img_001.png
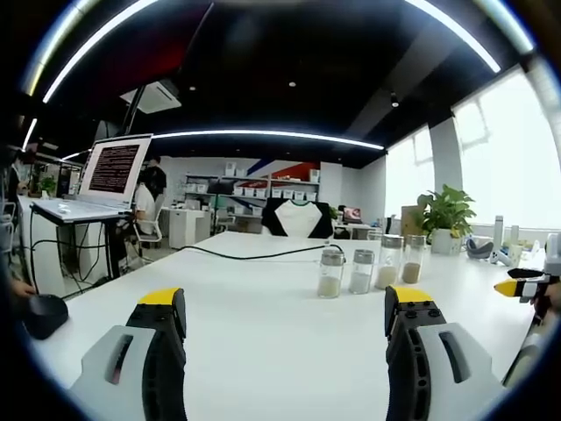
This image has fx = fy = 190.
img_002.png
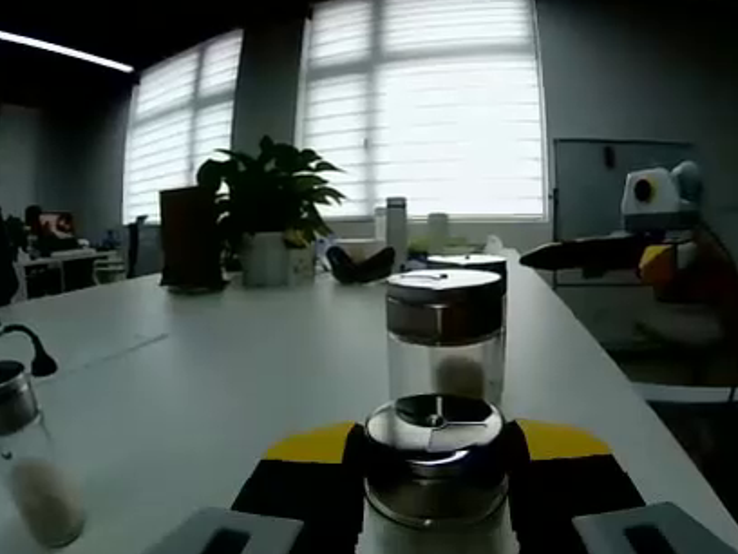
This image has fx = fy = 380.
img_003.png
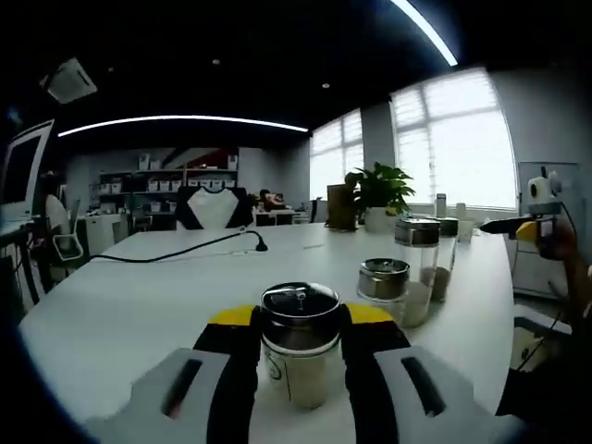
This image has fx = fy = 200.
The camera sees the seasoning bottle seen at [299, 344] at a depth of 9 cm.
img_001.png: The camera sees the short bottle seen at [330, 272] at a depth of 32 cm.
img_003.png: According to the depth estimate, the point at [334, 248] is 61 cm from the camera.
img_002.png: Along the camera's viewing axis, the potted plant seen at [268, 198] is 90 cm out.
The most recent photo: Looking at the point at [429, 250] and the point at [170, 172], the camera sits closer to the point at [429, 250].
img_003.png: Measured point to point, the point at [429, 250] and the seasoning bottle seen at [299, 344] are 16 cm apart.
